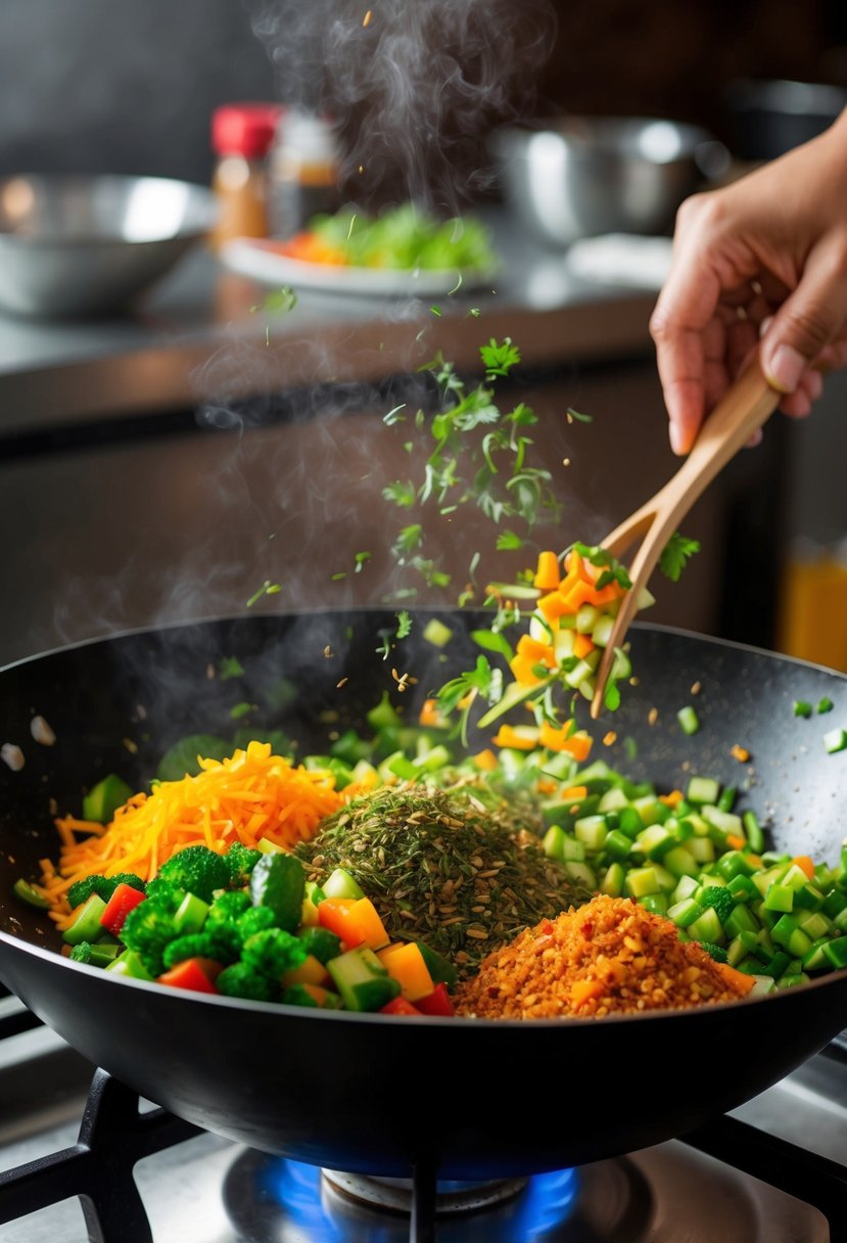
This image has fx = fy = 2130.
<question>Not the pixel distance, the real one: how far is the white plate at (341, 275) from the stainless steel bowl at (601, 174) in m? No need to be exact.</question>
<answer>0.3</answer>
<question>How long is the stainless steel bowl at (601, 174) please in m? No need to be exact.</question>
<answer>0.2</answer>
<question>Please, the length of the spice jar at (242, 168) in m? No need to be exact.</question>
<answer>0.1</answer>
